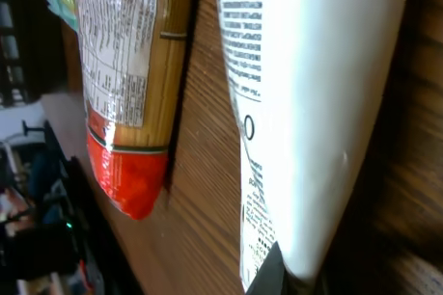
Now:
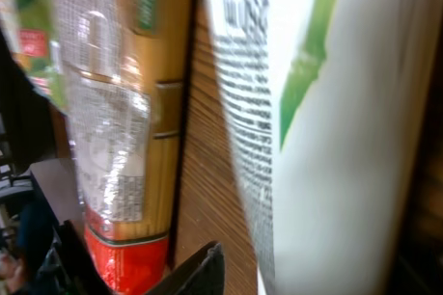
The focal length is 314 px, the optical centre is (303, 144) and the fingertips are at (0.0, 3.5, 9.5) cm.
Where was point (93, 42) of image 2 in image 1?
out of view
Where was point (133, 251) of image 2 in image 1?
[132, 159]
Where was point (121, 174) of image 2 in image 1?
[124, 71]
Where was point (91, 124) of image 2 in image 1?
[98, 15]
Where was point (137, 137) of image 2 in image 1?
[143, 32]
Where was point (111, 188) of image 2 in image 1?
[114, 87]
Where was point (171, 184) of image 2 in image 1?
[174, 96]
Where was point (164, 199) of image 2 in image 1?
[165, 111]
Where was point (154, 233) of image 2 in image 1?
[153, 145]
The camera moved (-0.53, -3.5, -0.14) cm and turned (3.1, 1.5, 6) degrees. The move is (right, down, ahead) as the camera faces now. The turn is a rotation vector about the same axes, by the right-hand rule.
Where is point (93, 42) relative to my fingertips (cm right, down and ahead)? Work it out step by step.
Match in image 1: out of view, so can't triangulate
Depth ≈ 13.7 cm
Right of the camera = (x - centre x) * depth / focal length = (93 - 303) * 13.7 / 314 = -9.2 cm
Down from the camera = (y - centre y) * depth / focal length = (42 - 144) * 13.7 / 314 = -4.5 cm
From the fingertips = (right, down, depth) - fingertips = (-9.2, -4.5, 13.7) - (0.0, 3.5, 9.5) = (-9.2, -8.0, 4.2) cm
Would closing now pinch that exact spot? no
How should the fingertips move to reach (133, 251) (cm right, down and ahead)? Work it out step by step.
Match in image 1: (132, 159)
Lens distortion: small
Corrected for the turn = (132, 159) rotated by (-3.1, -1.5, -6) degrees = (124, 195)
Parallax in y = 195 - 251 = -56 px
Pixels from centre = 195 - 144 = 51 px
Depth = (focal length * move down - pixels from centre * move ahead) / parallax = (314 * (-3.5) - 51 * (-0.14)) / (-56) = (-1099 - (-7.14)) / (-56) = -1091.86 / (-56) = 19.5 cm
Right of the camera = (x - centre x) * depth / focal length = (133 - 303) * 19.5 / 314 = -10.6 cm
Down from the camera = (y - centre y) * depth / focal length = (251 - 144) * 19.5 / 314 = 6.6 cm
From the fingertips = (right, down, depth) - fingertips = (-10.6, 6.6, 19.5) - (0.0, 3.5, 9.5) = (-10.6, 3.1, 10.0) cm
Would closing now pinch that exact spot? no
